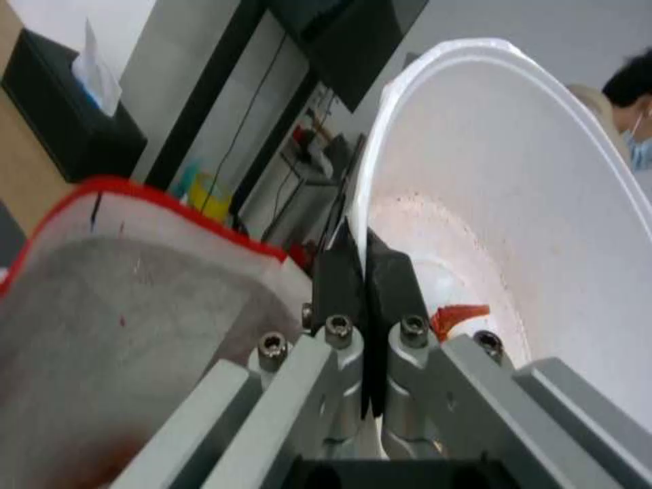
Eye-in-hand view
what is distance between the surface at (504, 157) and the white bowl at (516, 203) about 26mm
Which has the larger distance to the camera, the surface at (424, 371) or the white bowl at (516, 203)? the white bowl at (516, 203)
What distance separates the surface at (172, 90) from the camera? about 855mm
